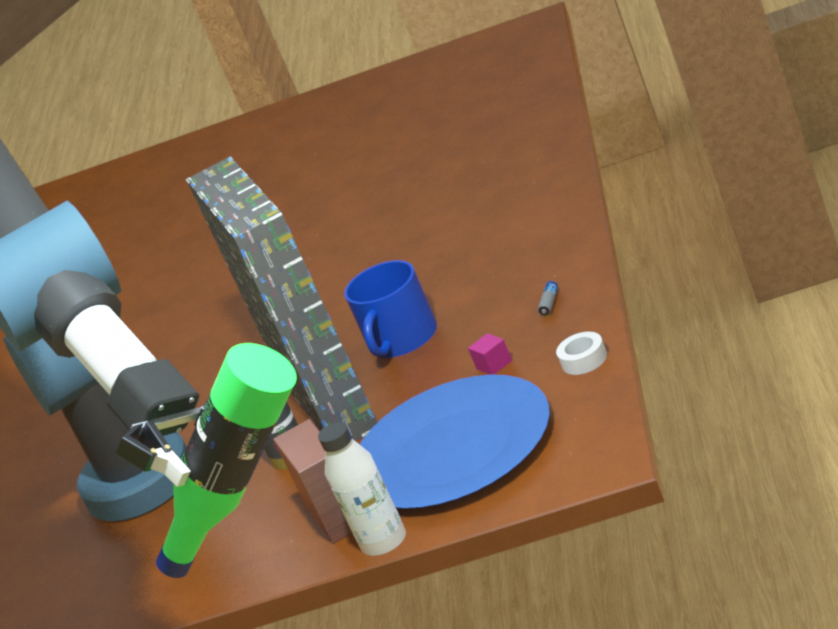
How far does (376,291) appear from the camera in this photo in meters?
2.46

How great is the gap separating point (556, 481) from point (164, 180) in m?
1.14

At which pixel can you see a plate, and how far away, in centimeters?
(456, 437), 222.1 centimeters

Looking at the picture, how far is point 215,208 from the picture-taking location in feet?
7.32

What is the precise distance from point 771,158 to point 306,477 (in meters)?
1.56

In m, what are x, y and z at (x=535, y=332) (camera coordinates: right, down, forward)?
(0.127, 0.019, 2.347)

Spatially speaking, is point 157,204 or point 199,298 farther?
point 157,204

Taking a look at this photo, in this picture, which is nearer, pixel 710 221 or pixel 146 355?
pixel 146 355

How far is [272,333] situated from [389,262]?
0.704 ft

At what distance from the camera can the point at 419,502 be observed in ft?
6.99

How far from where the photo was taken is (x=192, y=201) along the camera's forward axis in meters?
2.96

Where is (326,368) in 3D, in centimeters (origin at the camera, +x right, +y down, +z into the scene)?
(-9.6, 5.7, 224.8)

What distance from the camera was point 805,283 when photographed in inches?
140.61

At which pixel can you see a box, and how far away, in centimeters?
[281, 296], 219.9 centimeters

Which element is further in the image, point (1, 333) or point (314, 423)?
point (1, 333)

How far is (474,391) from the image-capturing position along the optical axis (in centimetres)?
226.9

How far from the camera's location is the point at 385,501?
6.844 feet

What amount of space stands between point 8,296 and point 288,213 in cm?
96.5

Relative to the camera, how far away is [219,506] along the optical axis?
1.81 meters
